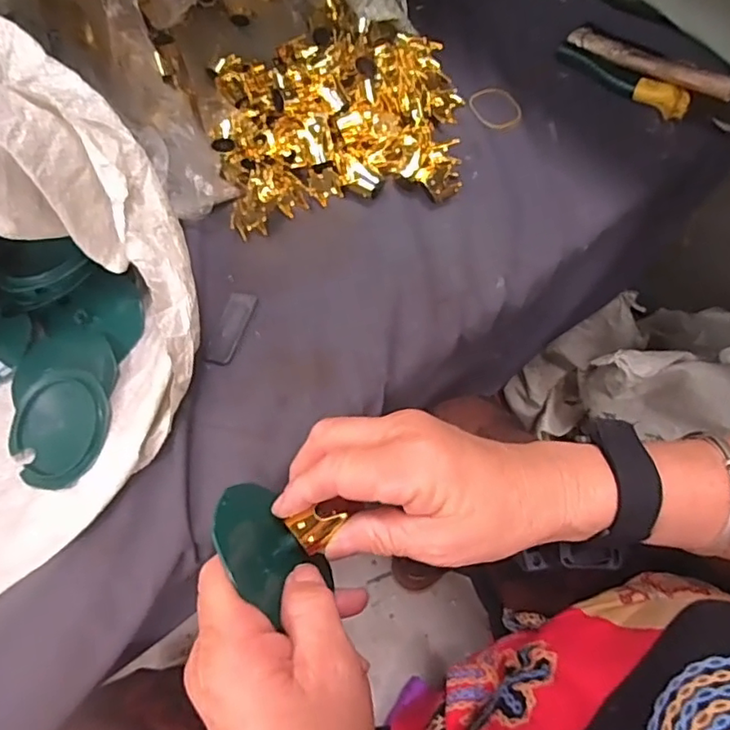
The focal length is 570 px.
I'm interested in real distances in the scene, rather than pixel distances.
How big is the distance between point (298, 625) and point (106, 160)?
0.884ft

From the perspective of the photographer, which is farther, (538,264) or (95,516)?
(538,264)

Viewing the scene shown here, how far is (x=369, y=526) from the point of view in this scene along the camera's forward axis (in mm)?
267

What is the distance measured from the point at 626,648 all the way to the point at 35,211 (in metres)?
0.403

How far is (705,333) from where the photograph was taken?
0.651m

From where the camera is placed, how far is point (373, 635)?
76.6cm

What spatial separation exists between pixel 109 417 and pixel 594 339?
1.555 ft

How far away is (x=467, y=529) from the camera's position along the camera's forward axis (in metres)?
0.252

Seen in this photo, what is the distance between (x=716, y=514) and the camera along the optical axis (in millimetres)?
270

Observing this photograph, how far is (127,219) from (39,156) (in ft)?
0.179

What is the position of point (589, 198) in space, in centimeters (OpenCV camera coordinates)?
(17.5, -13.0, 43.4)

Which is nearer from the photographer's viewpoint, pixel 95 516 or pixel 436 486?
pixel 436 486

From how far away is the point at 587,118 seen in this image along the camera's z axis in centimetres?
47.4

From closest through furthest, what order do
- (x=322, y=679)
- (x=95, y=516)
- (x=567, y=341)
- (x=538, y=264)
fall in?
(x=322, y=679) → (x=95, y=516) → (x=538, y=264) → (x=567, y=341)

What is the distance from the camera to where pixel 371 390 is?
0.388 m

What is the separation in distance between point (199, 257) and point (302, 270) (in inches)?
3.28

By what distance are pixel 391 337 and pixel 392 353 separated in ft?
0.042

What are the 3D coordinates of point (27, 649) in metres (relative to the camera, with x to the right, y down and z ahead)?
(-0.194, 0.164, 0.345)

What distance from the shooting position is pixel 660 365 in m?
0.507

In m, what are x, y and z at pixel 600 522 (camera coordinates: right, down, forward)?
(0.110, 0.073, 0.266)

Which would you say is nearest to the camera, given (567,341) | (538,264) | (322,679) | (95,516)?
(322,679)

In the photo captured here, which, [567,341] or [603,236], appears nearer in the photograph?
[603,236]

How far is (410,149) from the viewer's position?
17.93 inches
